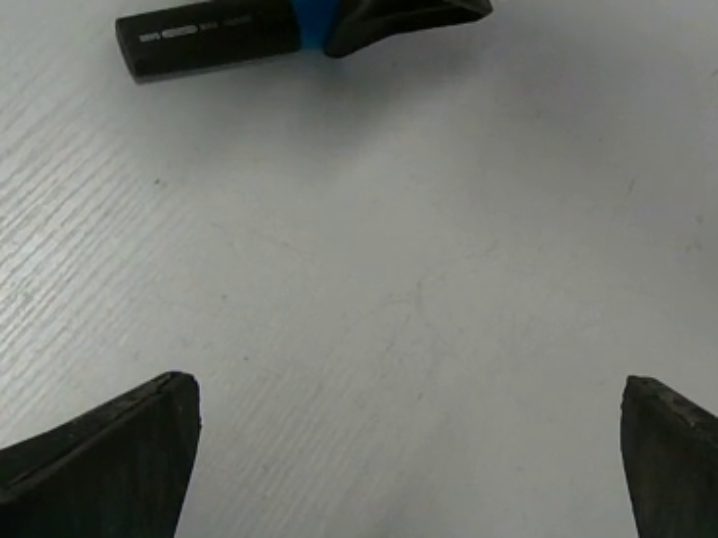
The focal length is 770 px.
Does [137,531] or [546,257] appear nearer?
[137,531]

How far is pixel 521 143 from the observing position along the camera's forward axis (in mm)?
396

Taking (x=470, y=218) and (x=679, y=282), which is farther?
(x=679, y=282)

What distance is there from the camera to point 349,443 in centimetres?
32.9

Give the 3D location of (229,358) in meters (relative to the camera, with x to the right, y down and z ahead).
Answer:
(-0.052, 0.037, 0.319)

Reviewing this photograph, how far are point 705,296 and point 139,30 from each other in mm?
323

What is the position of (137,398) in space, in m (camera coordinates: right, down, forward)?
(-0.036, 0.022, 0.130)

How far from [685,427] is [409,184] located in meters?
0.268

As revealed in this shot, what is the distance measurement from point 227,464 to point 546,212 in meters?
0.202

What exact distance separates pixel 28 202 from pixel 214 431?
0.367ft

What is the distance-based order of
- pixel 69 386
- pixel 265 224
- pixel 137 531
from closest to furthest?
pixel 137 531
pixel 69 386
pixel 265 224

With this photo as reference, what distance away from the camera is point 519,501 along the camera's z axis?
0.354 metres

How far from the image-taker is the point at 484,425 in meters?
0.355

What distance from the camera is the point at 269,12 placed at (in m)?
0.337

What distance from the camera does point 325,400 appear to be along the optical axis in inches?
12.97

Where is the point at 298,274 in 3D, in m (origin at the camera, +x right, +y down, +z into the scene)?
(-0.026, 0.003, 0.336)

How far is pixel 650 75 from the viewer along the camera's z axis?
17.39 inches

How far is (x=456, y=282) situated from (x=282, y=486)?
0.124 metres

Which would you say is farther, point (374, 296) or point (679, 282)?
point (679, 282)

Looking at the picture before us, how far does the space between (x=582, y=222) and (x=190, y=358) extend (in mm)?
214

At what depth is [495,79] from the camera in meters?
0.398

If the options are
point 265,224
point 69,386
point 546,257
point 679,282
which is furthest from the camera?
point 679,282

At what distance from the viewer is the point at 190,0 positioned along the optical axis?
13.54 inches
